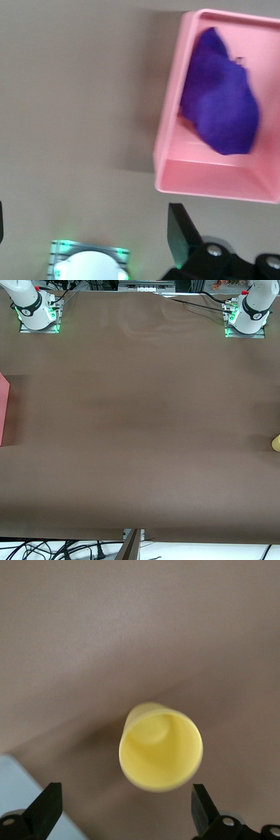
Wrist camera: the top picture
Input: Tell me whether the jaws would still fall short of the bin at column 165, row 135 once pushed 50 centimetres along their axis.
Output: No
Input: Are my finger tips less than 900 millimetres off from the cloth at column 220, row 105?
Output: Yes
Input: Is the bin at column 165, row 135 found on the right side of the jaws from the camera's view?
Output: Yes
